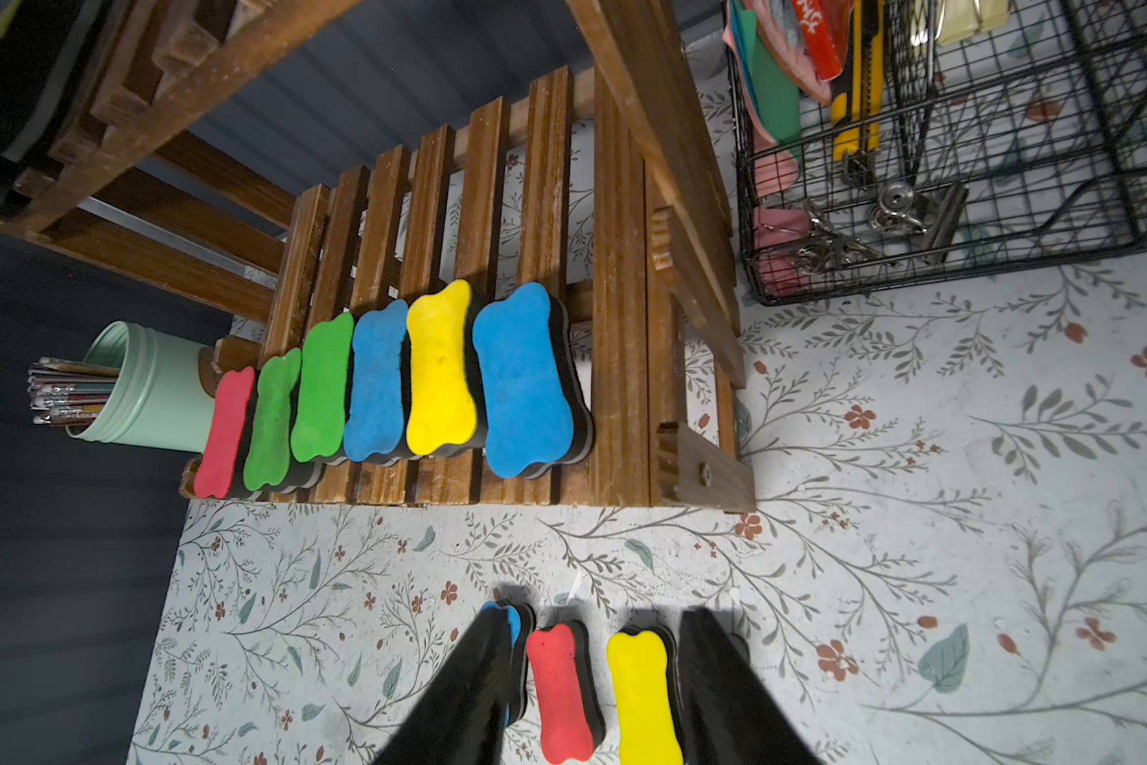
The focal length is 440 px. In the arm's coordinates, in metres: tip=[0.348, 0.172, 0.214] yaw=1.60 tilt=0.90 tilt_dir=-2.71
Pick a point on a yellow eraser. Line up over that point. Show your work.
Yellow eraser: pixel (649, 749)
Going straight down, the gripper lands at: (748, 579)
Offset right in the picture ≈ -0.061 m
Offset up in the picture ≈ -0.085 m
Picture right, in the arm's axes = (cos(yaw), sin(yaw)) = (cos(1.60), sin(1.60)) = (-0.029, 1.000)
Picture up, in the arm's axes = (-sin(yaw), cos(yaw)) = (-1.000, -0.029)
Move = offset right * picture right + offset up * picture up = -0.061 * (-0.029, 1.000) + (-0.085) * (-1.000, -0.029) = (0.087, -0.059) m
Target = tip + move = (0.348, 0.172) + (0.087, -0.059) = (0.435, 0.113) m
Length of the move = sqrt(0.087^2 + (-0.059)^2) = 0.105 m
Lined up to begin with (within 0.02 m)? 0.105 >= 0.02, so no
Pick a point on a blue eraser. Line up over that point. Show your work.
Blue eraser: pixel (382, 393)
Going straight down, the gripper lands at: (748, 579)
Offset right in the picture ≈ -0.133 m
Offset up in the picture ≈ 0.079 m
Picture right, in the arm's axes = (cos(yaw), sin(yaw)) = (cos(1.60), sin(1.60)) = (-0.029, 1.000)
Picture up, in the arm's axes = (-sin(yaw), cos(yaw)) = (-1.000, -0.029)
Move = offset right * picture right + offset up * picture up = -0.133 * (-0.029, 1.000) + 0.079 * (-1.000, -0.029) = (-0.075, -0.135) m
Target = tip + move = (0.348, 0.172) + (-0.075, -0.135) = (0.273, 0.037) m
Length of the move = sqrt((-0.075)^2 + (-0.135)^2) = 0.154 m
Lined up to begin with (within 0.02 m)? 0.154 >= 0.02, so no
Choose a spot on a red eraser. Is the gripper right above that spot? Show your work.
Red eraser: pixel (222, 455)
Going straight down, the gripper lands at: (748, 579)
Offset right in the picture ≈ -0.257 m
Offset up in the picture ≈ 0.061 m
Picture right, in the arm's axes = (cos(yaw), sin(yaw)) = (cos(1.60), sin(1.60)) = (-0.029, 1.000)
Picture up, in the arm's axes = (-sin(yaw), cos(yaw)) = (-1.000, -0.029)
Move = offset right * picture right + offset up * picture up = -0.257 * (-0.029, 1.000) + 0.061 * (-1.000, -0.029) = (-0.054, -0.259) m
Target = tip + move = (0.348, 0.172) + (-0.054, -0.259) = (0.294, -0.087) m
Length of the move = sqrt((-0.054)^2 + (-0.259)^2) = 0.265 m
Lined up (within 0.02 m)? 0.265 >= 0.02, so no
